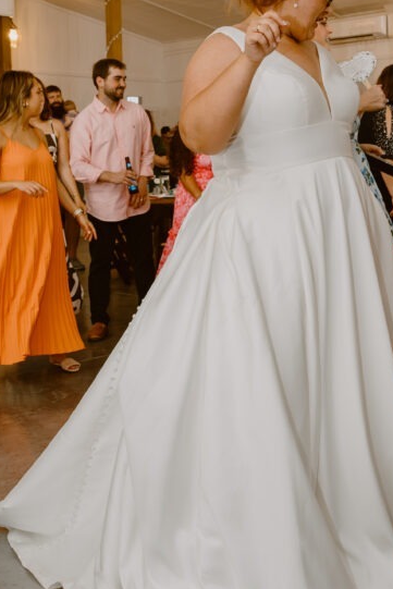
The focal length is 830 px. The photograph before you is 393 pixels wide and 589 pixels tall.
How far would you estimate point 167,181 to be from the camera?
6.82m

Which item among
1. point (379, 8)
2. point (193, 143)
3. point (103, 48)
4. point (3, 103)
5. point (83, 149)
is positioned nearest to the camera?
point (193, 143)

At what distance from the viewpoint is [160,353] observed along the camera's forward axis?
1999mm

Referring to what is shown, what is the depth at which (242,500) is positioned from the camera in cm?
188

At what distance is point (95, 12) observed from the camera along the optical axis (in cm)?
1427

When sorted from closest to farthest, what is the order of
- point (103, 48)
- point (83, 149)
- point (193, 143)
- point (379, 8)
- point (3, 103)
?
point (193, 143) < point (3, 103) < point (83, 149) < point (379, 8) < point (103, 48)

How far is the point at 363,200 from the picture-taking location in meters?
2.09

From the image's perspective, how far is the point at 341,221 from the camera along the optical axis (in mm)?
1990

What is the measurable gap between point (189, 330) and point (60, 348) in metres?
2.31

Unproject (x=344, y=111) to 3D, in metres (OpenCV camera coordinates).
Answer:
(0.38, -0.47, 2.09)

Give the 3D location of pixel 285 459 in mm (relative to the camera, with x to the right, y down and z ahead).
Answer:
(193, 353, 1840)

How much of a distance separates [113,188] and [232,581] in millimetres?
3403

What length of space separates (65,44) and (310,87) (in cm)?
1305

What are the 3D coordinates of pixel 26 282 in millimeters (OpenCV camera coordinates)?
(-812, -61, 4031)

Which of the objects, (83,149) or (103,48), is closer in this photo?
(83,149)

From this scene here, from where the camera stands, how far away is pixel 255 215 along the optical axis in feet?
6.42

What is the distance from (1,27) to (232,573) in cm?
1030

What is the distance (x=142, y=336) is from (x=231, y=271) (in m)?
0.29

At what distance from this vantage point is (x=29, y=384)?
4.11 metres

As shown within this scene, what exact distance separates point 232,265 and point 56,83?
1297 centimetres

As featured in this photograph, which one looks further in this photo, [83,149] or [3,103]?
[83,149]

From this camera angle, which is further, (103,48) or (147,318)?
(103,48)

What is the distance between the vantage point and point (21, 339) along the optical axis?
4.02 m
